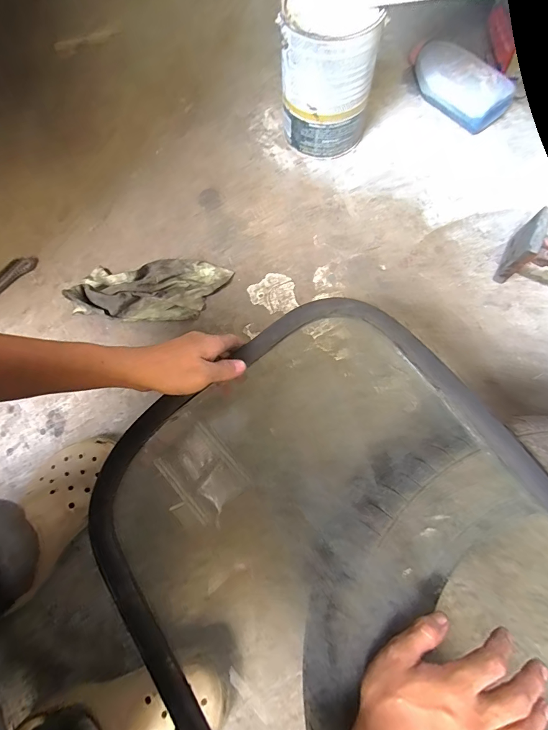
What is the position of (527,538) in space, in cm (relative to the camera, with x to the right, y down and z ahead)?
(34.7, 23.7, 47.5)

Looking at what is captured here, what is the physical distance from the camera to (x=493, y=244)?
62.9 cm

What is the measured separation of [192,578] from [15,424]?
37.1cm

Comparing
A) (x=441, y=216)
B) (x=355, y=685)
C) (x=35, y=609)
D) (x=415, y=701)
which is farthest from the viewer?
(x=441, y=216)

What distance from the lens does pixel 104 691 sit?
411 millimetres

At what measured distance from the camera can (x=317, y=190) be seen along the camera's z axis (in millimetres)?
684

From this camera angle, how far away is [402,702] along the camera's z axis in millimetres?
256

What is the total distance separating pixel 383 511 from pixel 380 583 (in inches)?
2.42

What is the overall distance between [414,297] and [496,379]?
0.186 metres

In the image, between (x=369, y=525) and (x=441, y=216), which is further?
(x=441, y=216)

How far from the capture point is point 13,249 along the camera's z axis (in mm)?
675

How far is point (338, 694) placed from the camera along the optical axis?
0.950 feet

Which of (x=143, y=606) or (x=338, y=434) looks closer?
(x=143, y=606)

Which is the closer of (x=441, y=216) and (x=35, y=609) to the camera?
(x=35, y=609)

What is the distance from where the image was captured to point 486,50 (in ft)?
2.593

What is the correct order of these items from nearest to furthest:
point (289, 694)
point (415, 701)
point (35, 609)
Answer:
point (415, 701) < point (289, 694) < point (35, 609)

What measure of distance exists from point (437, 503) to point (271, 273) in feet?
1.457

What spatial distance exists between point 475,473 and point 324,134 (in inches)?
25.01

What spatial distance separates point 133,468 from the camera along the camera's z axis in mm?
507

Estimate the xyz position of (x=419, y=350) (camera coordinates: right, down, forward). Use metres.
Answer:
(0.158, -0.016, 0.377)

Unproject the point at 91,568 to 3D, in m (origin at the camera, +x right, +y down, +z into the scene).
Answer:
(-0.258, 0.287, 0.490)

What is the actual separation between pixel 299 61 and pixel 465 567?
80.2 cm

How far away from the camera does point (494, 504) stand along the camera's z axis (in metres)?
0.348
